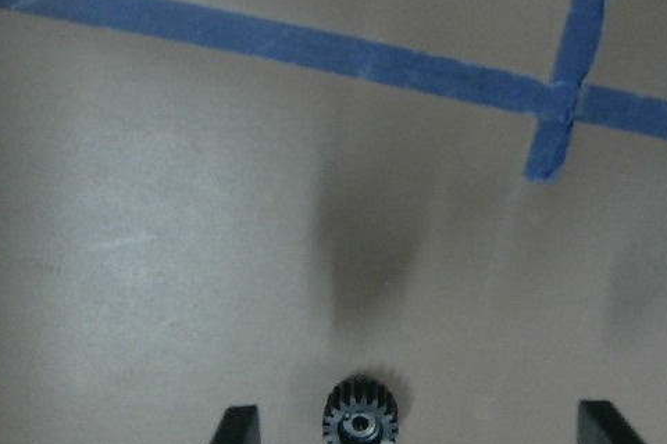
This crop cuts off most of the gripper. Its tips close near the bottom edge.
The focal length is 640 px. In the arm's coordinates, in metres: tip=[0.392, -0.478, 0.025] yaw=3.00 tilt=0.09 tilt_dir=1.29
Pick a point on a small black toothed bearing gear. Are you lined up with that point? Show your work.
Small black toothed bearing gear: at (360, 416)
Going straight down, the gripper lands at: (411, 377)
Gap right in the image ~ -0.015 m
Gap up in the image ~ -0.009 m
Image right, in the arm's axes = (cos(yaw), sin(yaw)) = (cos(3.00), sin(3.00)) = (-0.990, 0.141)
Image up, in the arm's axes = (-sin(yaw), cos(yaw)) = (-0.141, -0.990)
Move = gap right * image right + gap up * image up = -0.015 * (-0.990, 0.141) + (-0.009) * (-0.141, -0.990) = (0.016, 0.007) m
New position = tip + move = (0.392, -0.478) + (0.016, 0.007) = (0.408, -0.471) m
Length of the move = sqrt(0.016**2 + 0.007**2) = 0.017 m
Lined up (within 0.02 m)? 0.017 < 0.02, so yes
